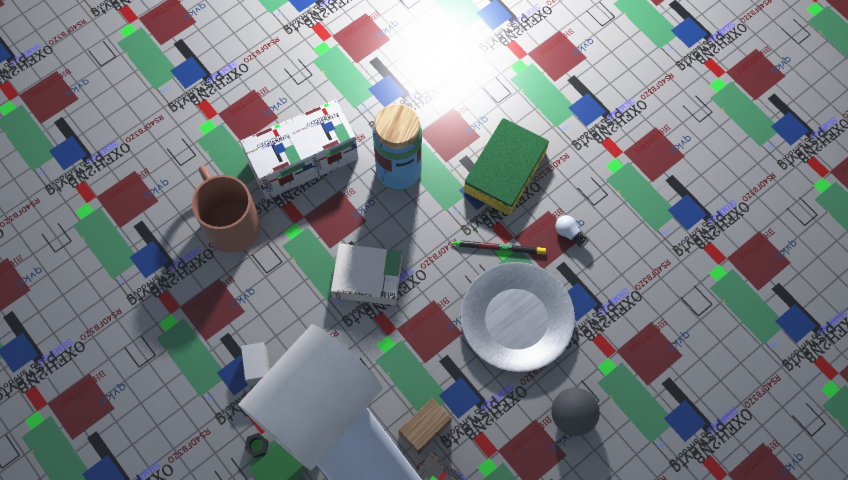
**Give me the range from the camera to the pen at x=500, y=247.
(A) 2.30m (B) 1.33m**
B

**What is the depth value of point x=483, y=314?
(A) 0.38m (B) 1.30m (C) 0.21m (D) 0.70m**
B

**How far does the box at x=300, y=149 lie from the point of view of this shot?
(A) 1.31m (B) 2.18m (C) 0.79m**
A

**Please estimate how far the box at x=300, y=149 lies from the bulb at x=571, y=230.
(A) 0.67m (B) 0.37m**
B

